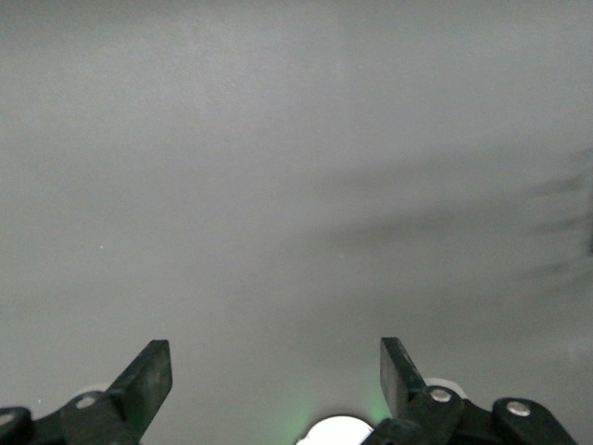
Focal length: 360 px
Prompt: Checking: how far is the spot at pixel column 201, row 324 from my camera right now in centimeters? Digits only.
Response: 64.0

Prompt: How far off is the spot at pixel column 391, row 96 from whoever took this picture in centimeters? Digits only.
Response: 51.2

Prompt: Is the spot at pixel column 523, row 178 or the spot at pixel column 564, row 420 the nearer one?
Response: spot at pixel column 523, row 178

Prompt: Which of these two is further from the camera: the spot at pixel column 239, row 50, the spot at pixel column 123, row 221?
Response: spot at pixel column 123, row 221

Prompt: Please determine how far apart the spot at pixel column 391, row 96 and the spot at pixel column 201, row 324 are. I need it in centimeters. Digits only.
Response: 49.0

